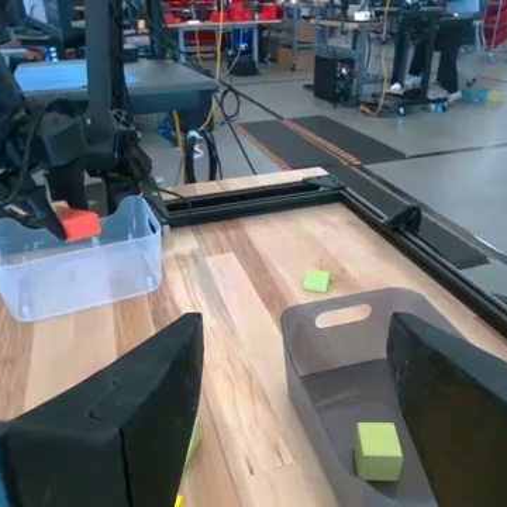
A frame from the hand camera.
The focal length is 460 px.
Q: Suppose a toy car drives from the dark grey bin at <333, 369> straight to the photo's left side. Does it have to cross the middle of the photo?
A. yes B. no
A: A
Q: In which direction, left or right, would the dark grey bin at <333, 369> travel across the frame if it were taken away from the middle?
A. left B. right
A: B
